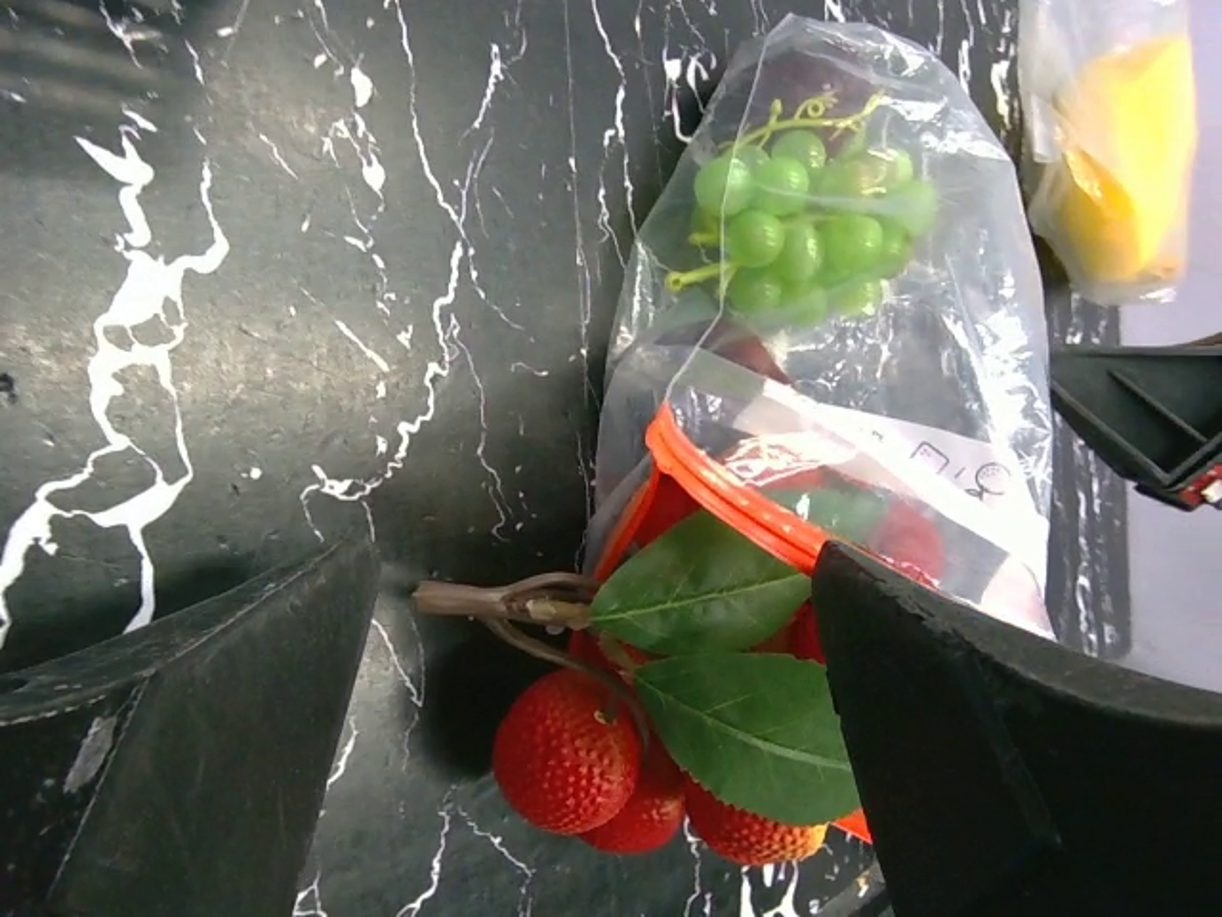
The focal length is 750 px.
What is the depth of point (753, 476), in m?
0.181
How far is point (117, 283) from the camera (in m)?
0.154
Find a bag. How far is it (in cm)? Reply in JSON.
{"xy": [829, 354], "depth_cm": 21.0}
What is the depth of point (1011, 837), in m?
0.078
